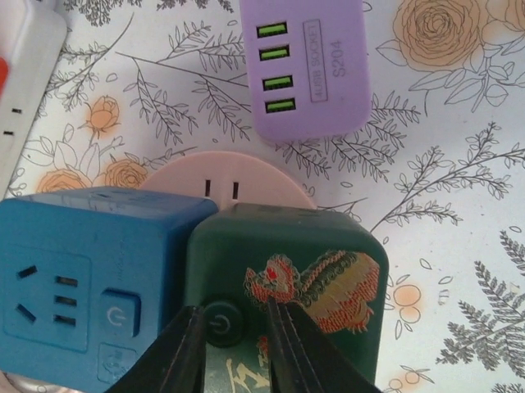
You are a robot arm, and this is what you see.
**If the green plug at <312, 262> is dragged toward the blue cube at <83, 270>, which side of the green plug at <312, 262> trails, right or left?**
Right

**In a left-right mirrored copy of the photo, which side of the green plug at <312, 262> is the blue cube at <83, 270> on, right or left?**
Right

